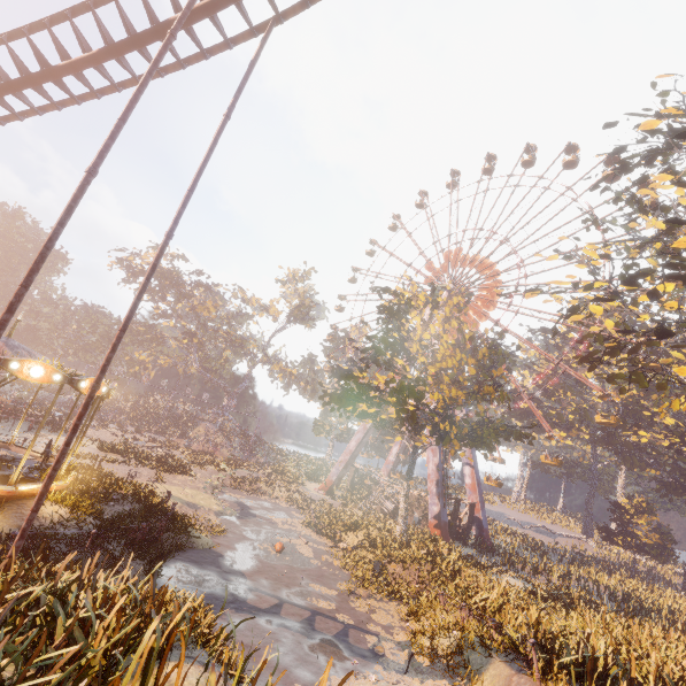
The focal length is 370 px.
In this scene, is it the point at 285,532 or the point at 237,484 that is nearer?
the point at 285,532

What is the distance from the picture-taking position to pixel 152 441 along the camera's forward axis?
40.1 meters

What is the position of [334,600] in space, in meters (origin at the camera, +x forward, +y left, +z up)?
(15.06, 0.33, -10.52)

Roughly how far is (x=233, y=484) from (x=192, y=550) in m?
16.8

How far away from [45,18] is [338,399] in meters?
22.6

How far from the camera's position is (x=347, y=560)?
19482 mm

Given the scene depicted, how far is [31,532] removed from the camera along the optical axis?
9.83 meters

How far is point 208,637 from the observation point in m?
7.22

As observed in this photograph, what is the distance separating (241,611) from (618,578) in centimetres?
4360

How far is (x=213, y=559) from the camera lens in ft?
50.8

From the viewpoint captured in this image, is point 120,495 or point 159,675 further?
point 120,495

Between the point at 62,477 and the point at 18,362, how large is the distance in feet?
14.5

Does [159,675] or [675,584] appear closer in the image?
[159,675]

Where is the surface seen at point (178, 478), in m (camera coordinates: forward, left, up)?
(26.28, 11.70, -9.68)

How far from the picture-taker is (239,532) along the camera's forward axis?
20.1 meters

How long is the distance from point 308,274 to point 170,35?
64487 mm

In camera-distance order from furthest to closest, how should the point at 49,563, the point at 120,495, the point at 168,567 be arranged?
the point at 120,495 → the point at 168,567 → the point at 49,563

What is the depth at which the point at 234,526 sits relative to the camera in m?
20.9

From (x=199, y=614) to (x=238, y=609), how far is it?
4.97 meters

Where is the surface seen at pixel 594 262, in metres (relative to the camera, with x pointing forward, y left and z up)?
(17.91, -12.31, 3.92)

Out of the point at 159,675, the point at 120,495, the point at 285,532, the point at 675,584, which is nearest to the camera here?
the point at 159,675

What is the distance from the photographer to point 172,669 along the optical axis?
4.57m

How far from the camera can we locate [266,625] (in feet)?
38.0
